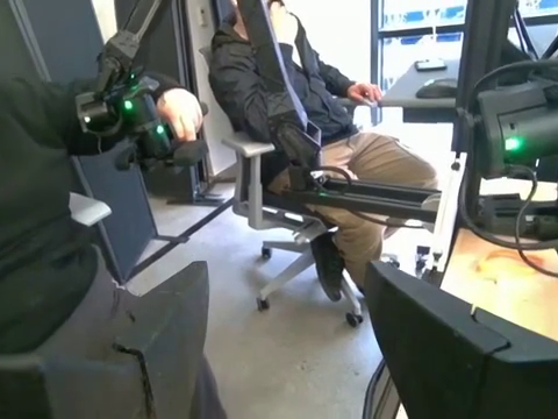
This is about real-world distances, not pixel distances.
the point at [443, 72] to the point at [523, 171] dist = 88.0 cm
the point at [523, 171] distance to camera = 34.9 cm
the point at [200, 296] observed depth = 8.8 cm
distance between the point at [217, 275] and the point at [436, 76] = 122.8 cm
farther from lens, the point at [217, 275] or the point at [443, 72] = the point at [217, 275]
